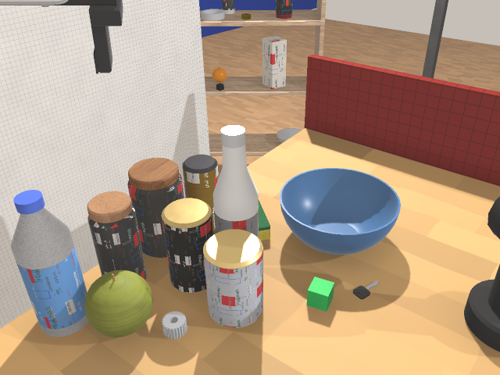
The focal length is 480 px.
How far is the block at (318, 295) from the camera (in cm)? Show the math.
True size ≈ 3.9 cm
Edges: (315, 308), (324, 280)
Size in pixels = √((324 − 315)² + (308 − 280)²) = 29 px
Depth = focal length × true size / size in pixels = 480 × 3.9 / 29 = 64.6 cm
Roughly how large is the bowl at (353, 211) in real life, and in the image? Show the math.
True size ≈ 17.9 cm
Edges: (281, 211), (399, 211)
Size in pixels = 399 − 281 = 118 px
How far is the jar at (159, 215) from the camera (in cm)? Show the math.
True size ≈ 15.0 cm
Edges: (151, 158), (165, 256)
Size in pixels = √((165 − 151)² + (256 − 158)²) = 99 px
Depth = focal length × true size / size in pixels = 480 × 15.0 / 99 = 72.7 cm
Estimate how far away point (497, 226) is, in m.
0.552
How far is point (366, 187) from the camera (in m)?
0.798
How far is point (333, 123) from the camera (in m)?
1.079
